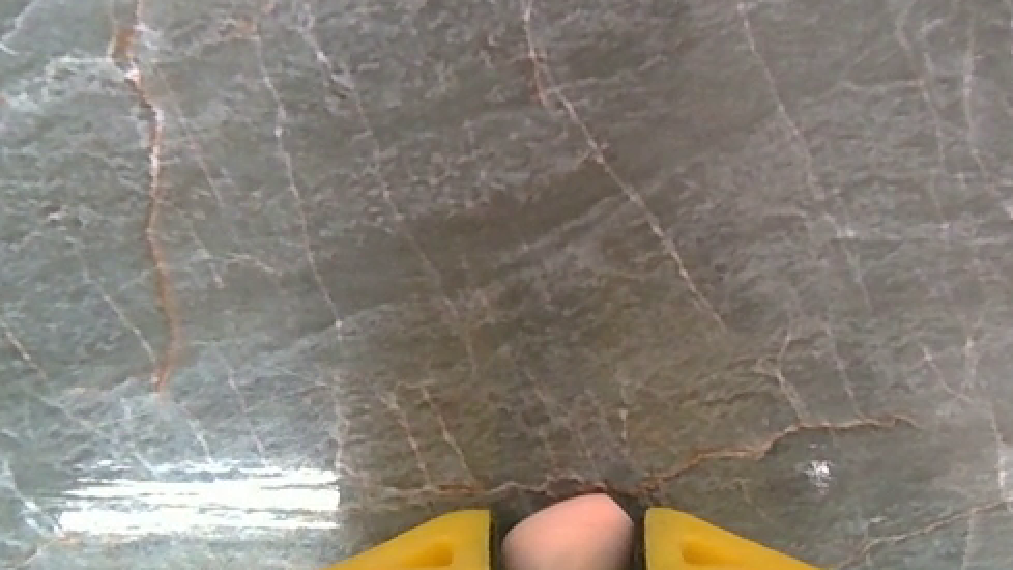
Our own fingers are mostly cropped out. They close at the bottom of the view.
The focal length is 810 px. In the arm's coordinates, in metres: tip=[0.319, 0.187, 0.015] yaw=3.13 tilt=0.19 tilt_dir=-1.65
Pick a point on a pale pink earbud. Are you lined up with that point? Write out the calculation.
Pale pink earbud: at (566, 554)
Spot straight below the gripper: (574, 550)
Error right in the picture ≈ -0.001 m
Error up in the picture ≈ 0.003 m
Picture right, in the arm's axes = (cos(yaw), sin(yaw)) = (cos(3.13), sin(3.13)) = (-1.000, 0.012)
Picture up, in the arm's axes = (-sin(yaw), cos(yaw)) = (-0.012, -1.000)
Move = error right · picture right + error up · picture up = -0.001 · (-1.000, 0.012) + 0.003 · (-0.012, -1.000) = (0.001, -0.003) m
New position = tip + move = (0.319, 0.187) + (0.001, -0.003) = (0.320, 0.184) m
Length of the move = √(0.001² + (-0.003)²) = 0.003 m
Lined up (within 0.02 m)? 0.003 < 0.02, so yes
